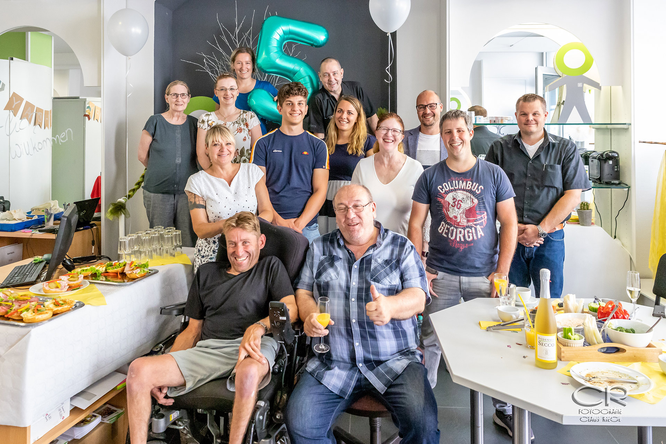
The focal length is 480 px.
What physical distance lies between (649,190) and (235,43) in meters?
3.84

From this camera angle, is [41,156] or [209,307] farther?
[41,156]

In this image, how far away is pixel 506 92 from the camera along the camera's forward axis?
402cm

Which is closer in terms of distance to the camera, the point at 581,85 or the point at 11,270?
the point at 11,270

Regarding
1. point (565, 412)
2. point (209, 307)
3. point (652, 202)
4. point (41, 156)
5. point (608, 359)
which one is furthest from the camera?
point (41, 156)

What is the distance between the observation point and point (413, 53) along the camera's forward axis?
4262 millimetres

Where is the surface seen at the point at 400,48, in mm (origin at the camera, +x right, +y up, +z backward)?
(601, 1547, -4273)

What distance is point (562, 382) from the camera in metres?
1.41

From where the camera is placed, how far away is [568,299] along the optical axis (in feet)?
6.25

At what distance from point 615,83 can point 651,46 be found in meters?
0.33

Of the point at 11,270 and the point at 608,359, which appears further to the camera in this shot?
the point at 11,270

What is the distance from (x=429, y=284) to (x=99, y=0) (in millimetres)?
4085

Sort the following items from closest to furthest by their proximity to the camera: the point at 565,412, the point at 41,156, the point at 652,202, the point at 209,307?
the point at 565,412, the point at 209,307, the point at 652,202, the point at 41,156

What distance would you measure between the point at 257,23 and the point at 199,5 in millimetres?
613

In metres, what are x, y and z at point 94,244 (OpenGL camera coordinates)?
(-2.27, -0.21, -4.57)

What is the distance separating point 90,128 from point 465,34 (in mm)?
3894

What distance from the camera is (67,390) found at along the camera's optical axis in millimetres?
1935

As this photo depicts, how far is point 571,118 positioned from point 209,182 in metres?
2.87

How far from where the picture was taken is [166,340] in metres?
2.21

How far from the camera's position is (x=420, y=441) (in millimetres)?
1714

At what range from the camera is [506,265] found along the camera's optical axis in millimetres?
2475

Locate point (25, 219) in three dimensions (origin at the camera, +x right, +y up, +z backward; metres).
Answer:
(-2.83, 0.02, -4.42)

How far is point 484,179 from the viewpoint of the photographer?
2480 millimetres
